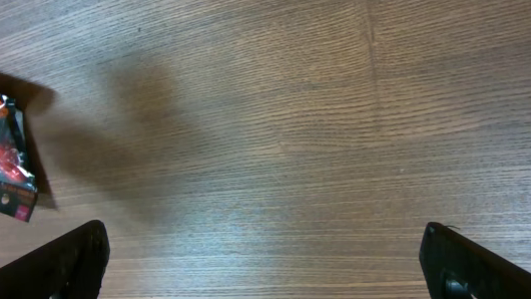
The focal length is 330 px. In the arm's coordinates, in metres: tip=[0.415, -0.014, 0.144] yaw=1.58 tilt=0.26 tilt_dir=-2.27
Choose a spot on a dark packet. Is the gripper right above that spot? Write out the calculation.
Dark packet: pixel (5, 192)
Where the gripper would land: (307, 112)
Gap right in the image ≈ -0.302 m
Gap up in the image ≈ -0.101 m
Image right, in the arm's axes = (cos(yaw), sin(yaw)) = (cos(1.58), sin(1.58)) = (-0.009, 1.000)
Image up, in the arm's axes = (-sin(yaw), cos(yaw)) = (-1.000, -0.009)
Move = gap right × image right + gap up × image up = -0.302 × (-0.009, 1.000) + (-0.101) × (-1.000, -0.009) = (0.104, -0.301) m
Target = tip + move = (0.415, -0.014) + (0.104, -0.301) = (0.519, -0.315) m
Distance to move = √(0.104² + (-0.301)²) = 0.318 m
Lined up (within 0.02 m)? 0.318 ≥ 0.02, so no
